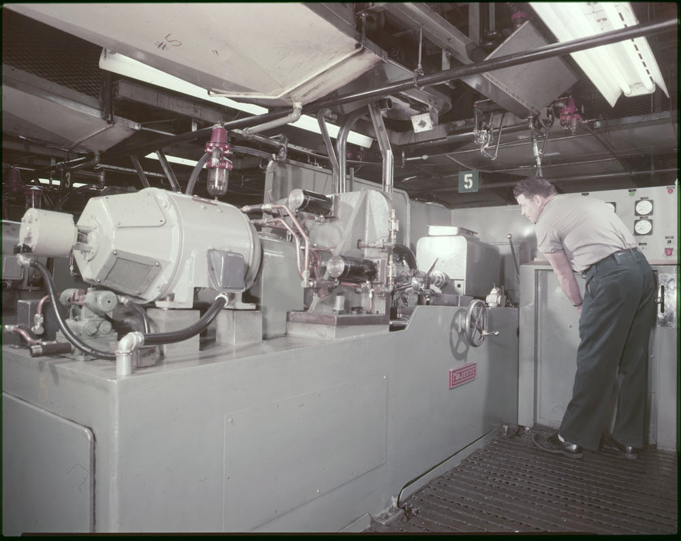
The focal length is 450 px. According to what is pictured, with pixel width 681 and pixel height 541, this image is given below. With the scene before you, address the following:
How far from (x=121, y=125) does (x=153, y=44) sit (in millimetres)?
1167

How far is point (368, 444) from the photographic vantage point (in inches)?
60.7

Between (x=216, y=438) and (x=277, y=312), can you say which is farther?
(x=277, y=312)

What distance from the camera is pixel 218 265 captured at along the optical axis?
1277 millimetres

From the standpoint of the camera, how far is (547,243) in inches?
86.4

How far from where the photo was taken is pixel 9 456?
1168 mm

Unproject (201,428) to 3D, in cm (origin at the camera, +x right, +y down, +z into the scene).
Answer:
(-32, 37, 105)

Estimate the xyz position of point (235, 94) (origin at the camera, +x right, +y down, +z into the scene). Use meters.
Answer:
(-0.43, -0.72, 1.86)

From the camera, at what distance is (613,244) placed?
204 centimetres

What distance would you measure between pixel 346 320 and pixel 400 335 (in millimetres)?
259

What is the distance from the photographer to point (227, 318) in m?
1.41

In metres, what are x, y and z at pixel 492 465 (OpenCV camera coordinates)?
(0.68, 0.88, 2.04)

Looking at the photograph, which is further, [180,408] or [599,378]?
[599,378]

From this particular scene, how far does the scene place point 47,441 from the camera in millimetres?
1067

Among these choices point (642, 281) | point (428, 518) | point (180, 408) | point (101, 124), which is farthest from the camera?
point (101, 124)

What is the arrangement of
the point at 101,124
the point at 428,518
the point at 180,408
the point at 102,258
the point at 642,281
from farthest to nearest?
the point at 101,124 → the point at 642,281 → the point at 428,518 → the point at 102,258 → the point at 180,408

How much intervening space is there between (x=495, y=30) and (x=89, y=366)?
2.10 meters

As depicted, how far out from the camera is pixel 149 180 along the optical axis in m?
4.65

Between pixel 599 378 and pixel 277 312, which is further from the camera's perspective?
pixel 599 378

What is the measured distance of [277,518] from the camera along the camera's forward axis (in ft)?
4.04

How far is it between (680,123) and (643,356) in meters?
1.07

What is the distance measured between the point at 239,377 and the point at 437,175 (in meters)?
3.65

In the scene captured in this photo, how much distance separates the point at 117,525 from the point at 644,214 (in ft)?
10.3
